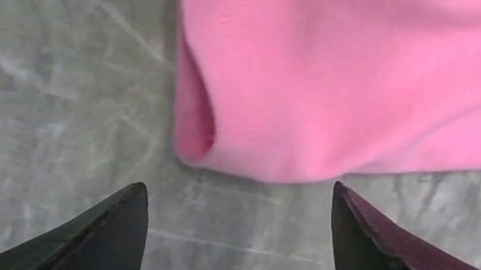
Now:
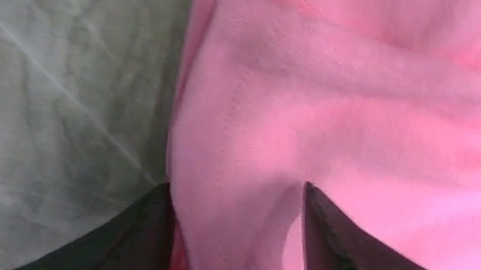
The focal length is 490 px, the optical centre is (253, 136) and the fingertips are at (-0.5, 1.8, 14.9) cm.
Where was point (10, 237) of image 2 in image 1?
[29, 109]
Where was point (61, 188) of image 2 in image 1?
[67, 58]
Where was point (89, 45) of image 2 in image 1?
out of view
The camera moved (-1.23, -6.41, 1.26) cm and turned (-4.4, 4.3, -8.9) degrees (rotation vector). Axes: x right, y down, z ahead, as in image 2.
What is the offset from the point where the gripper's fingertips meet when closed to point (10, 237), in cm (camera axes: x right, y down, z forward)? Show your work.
Match in image 1: (29, 109)
Lens distortion: small
Corrected for the turn = (29, 109) rotated by (4.4, -4.3, 8.9) degrees = (-9, 30)
Disparity in y = 30 − 237 = -207 px
Pixels from centre = 30 − 136 = -106 px
Depth = (focal length × move down − pixels from centre × move ahead) ÷ disparity = (490 × (-6.41) − (-106) × 1.26) ÷ (-207) = (-3140.9 − (-133.56)) ÷ (-207) = -3007.34 ÷ (-207) = 14.5 cm
Right of the camera = (x − centre x) × depth ÷ focal length = (10 − 253) × 14.5 ÷ 490 = -7.2 cm
Down from the camera = (y − centre y) × depth ÷ focal length = (237 − 136) × 14.5 ÷ 490 = 3.0 cm
Offset = (right, down, depth) − fingertips = (-7.2, 3.0, 14.5) − (-0.5, 1.8, 14.9) = (-6.7, 1.2, -0.4) cm
Between the fingers? no
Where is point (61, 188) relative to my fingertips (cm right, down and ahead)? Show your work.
Match in image 1: (67, 58)
Lens distortion: small
Corrected for the turn = (67, 58) rotated by (4.4, -4.3, 8.9) degrees = (38, -17)
Disparity in y = -17 − 188 = -205 px
Pixels from centre = -17 − 136 = -153 px
Depth = (focal length × move down − pixels from centre × move ahead) ÷ disparity = (490 × (-6.41) − (-153) × 1.26) ÷ (-205) = (-3140.9 − (-192.78)) ÷ (-205) = -2948.12 ÷ (-205) = 14.4 cm
Right of the camera = (x − centre x) × depth ÷ focal length = (61 − 253) × 14.4 ÷ 490 = -5.6 cm
Down from the camera = (y − centre y) × depth ÷ focal length = (188 − 136) × 14.4 ÷ 490 = 1.5 cm
Offset = (right, down, depth) − fingertips = (-5.6, 1.5, 14.4) − (-0.5, 1.8, 14.9) = (-5.1, -0.3, -0.5) cm
Between the fingers? no
